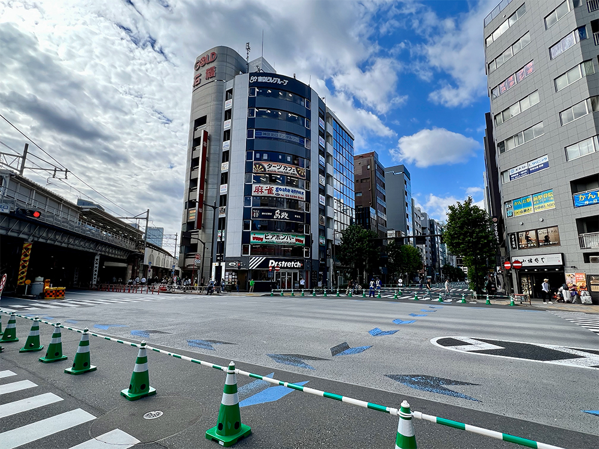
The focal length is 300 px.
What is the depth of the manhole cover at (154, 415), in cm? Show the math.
Opposite edges: (143, 416), (163, 413)
Actual size: about 27.5 cm
Size in the image = sqrt((163 - 143)^2 + (416 - 413)^2) = 20 px
Depth = focal length * actual size / size in the image = 300 * 27.5 / 20 = 412.5 cm
